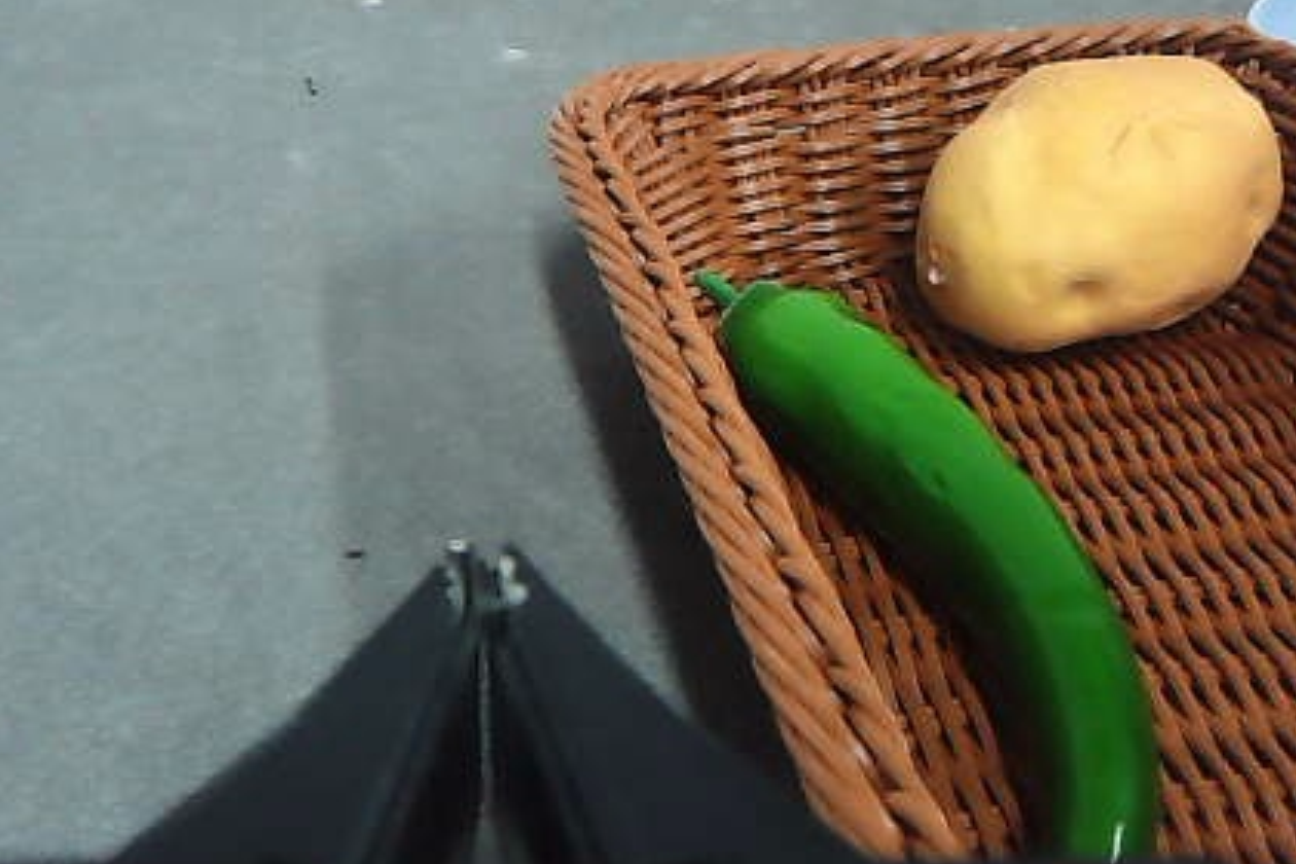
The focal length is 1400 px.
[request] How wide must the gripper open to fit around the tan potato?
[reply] 8.3 cm
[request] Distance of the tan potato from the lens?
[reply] 29.9 cm
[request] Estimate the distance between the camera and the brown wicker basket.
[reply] 30.1 cm
